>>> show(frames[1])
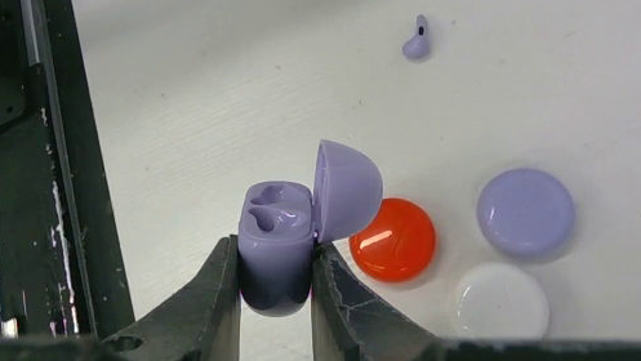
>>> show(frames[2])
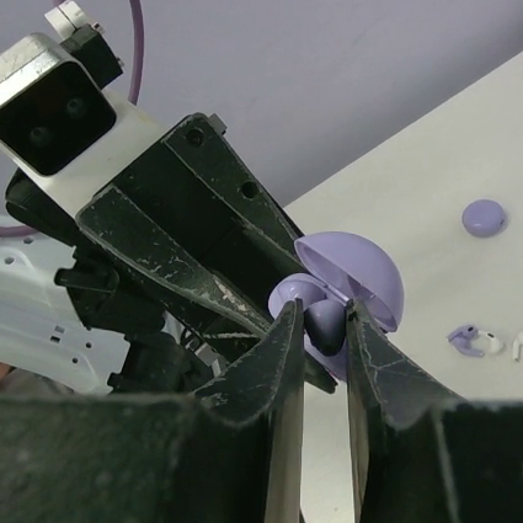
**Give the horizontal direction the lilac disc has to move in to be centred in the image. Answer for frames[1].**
Left

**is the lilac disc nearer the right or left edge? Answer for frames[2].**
Right

